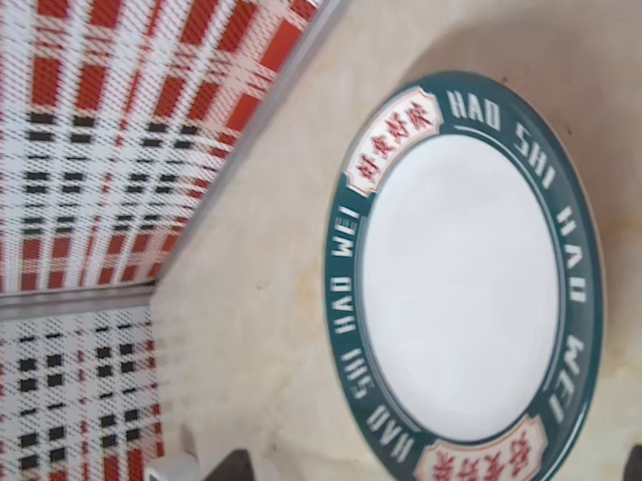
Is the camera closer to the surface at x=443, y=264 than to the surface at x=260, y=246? Yes
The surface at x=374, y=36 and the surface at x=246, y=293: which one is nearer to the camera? The surface at x=374, y=36
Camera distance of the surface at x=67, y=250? Around 790 mm
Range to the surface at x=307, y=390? Around 401 mm
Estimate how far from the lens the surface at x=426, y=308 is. Around 254 mm
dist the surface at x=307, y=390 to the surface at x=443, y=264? Around 206 mm
